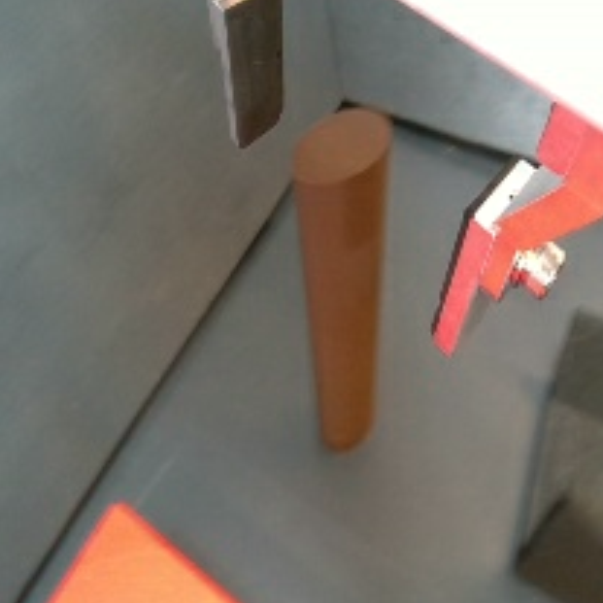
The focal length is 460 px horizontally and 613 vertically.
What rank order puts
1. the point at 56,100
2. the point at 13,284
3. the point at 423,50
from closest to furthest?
the point at 13,284
the point at 56,100
the point at 423,50

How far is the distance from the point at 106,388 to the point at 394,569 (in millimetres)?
172

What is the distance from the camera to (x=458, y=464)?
243 millimetres

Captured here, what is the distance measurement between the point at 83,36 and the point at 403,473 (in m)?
0.265

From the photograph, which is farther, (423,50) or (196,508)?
(423,50)

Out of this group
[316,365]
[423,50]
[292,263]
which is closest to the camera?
[316,365]

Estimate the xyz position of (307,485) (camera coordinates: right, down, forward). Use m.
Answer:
(0.003, 0.075, 0.247)

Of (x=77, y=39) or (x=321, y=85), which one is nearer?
(x=77, y=39)

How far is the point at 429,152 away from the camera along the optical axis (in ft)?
1.207

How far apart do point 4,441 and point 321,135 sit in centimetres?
19.7

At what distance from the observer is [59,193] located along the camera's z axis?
0.257m

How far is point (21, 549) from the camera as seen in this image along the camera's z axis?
0.751 ft

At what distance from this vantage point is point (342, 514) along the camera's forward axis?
0.237m

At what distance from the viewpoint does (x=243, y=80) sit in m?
0.121

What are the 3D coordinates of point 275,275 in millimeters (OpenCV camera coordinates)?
(-18, -14, 321)

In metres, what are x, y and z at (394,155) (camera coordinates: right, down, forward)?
(0.076, -0.089, 0.370)

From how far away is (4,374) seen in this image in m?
0.233

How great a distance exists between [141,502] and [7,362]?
0.087m

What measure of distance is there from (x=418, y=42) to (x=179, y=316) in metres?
0.253

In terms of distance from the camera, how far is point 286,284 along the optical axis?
317 millimetres

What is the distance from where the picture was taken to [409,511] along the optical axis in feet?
0.768

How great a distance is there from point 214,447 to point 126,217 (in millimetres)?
116

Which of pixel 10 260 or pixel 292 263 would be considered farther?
pixel 292 263
